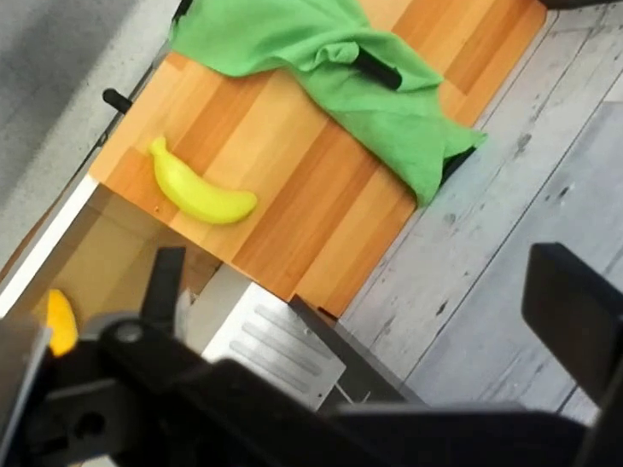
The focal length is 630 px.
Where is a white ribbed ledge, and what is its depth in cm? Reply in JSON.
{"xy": [276, 344], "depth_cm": 53.1}
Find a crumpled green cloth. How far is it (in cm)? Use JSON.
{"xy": [297, 12], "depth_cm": 45.2}
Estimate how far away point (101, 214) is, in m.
0.568
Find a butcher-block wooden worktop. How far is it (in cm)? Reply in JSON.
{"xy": [305, 208], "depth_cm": 51.8}
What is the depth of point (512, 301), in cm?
38.6
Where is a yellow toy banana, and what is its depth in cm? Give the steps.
Position in the image: (199, 191)
Opposite edges: (152, 163), (243, 219)
Size in the image = √((243 − 152)² + (219 − 163)²) = 107 px
True size ≈ 8.3 cm
Depth = focal length × true size ÷ size in the image = 630 × 8.3 ÷ 107 = 48.9 cm
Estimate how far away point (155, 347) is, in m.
0.106
